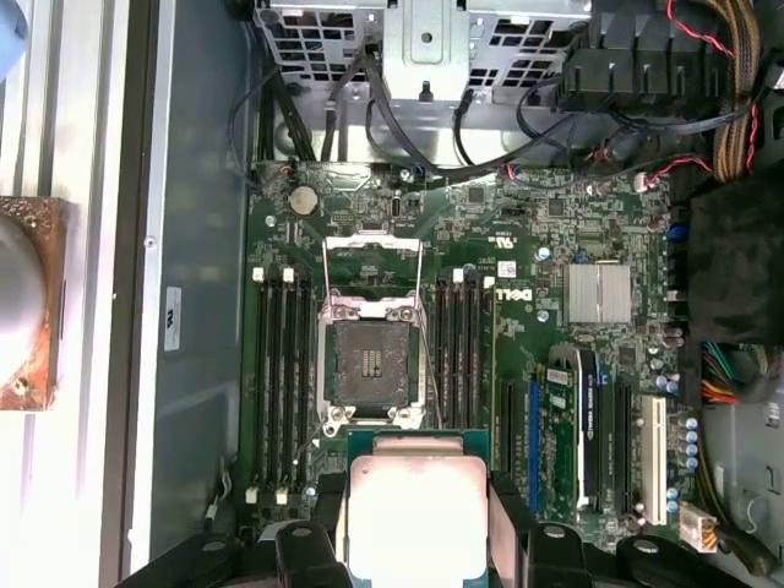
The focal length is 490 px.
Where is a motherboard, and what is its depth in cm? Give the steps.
Pixel: (494, 303)
Endpoints: (244, 347), (675, 362)
Apparent span = sqrt((675 - 244)^2 + (362 - 347)^2) = 431 px
Real span ≈ 30.6 cm
Distance from the camera = focal length * real span / apparent span = 490 * 30.6 / 431 = 34.8 cm
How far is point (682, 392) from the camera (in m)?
0.337
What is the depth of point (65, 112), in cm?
37.0
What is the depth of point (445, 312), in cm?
34.0
